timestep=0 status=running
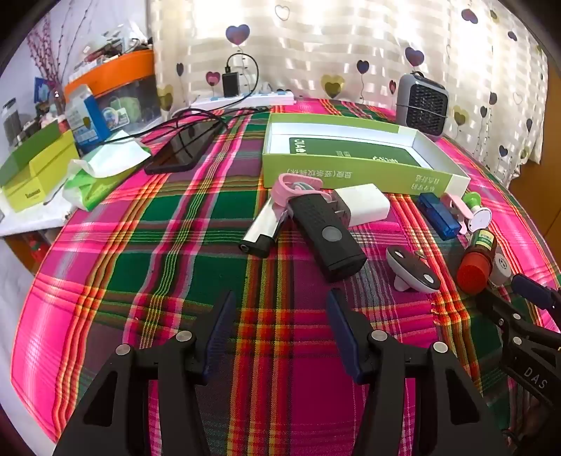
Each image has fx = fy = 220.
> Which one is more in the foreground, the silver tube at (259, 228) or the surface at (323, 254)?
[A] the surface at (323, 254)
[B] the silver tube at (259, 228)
A
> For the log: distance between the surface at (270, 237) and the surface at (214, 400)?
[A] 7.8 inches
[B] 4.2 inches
B
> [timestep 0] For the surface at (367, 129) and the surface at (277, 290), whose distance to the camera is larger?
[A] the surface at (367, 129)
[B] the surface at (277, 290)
A
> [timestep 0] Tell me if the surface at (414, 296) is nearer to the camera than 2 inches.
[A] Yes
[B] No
B
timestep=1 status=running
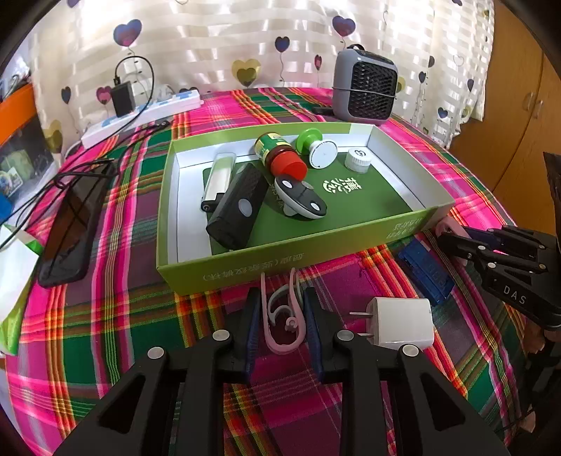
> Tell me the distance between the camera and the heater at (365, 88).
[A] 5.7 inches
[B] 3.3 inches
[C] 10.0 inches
C
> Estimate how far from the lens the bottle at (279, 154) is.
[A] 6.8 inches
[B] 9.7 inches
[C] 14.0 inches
A
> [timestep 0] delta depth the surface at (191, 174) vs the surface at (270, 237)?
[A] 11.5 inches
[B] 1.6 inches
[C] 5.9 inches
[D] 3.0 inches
D
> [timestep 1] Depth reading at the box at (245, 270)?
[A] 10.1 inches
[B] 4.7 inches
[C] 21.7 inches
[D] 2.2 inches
B
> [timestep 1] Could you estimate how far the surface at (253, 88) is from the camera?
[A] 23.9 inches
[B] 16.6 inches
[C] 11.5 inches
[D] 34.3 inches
B
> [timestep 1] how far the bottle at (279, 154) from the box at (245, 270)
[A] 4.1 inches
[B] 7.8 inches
A
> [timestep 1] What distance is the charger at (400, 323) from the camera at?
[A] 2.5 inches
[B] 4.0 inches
B
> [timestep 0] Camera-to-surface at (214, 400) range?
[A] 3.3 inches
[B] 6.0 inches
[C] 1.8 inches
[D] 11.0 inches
A
